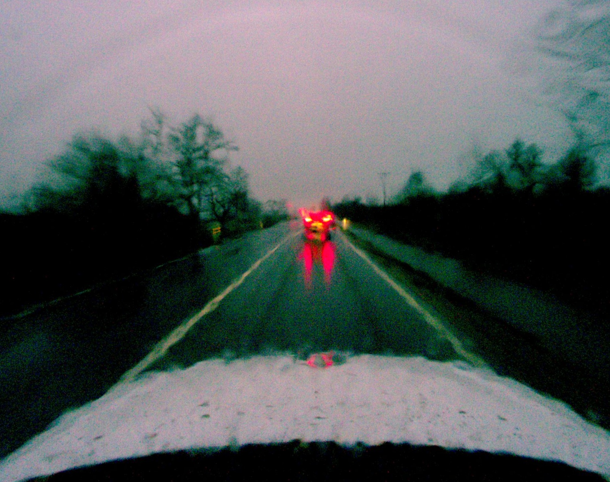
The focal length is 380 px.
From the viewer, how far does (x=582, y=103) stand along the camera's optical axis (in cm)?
1327

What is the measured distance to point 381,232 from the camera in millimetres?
30734

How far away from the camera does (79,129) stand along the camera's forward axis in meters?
15.8

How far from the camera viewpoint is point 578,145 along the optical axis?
1264 centimetres

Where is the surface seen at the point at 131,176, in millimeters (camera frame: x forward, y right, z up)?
(18367, -8354, 3069)

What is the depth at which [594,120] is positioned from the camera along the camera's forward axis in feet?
38.6

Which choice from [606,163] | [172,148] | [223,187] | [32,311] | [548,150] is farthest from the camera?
[223,187]

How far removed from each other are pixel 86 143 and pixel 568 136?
1841 cm

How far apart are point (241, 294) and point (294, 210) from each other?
14651 millimetres

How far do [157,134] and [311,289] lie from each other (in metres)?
23.3

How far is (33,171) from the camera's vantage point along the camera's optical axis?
616 inches

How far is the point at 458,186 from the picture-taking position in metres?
16.5

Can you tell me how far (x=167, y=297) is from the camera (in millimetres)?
7436

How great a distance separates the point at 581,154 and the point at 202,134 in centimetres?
2392

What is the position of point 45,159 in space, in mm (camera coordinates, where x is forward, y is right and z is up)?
(16125, -10984, 3410)

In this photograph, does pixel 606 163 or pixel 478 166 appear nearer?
pixel 606 163

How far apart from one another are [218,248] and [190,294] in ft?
54.9

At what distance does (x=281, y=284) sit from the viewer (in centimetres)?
807

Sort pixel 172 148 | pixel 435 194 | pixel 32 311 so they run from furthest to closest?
pixel 172 148 > pixel 435 194 > pixel 32 311

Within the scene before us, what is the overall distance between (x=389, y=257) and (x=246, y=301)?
7.78 metres

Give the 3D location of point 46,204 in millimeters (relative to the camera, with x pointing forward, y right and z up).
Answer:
(16833, -11286, 1596)

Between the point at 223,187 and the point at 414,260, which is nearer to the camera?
the point at 414,260

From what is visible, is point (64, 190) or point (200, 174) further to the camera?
point (200, 174)
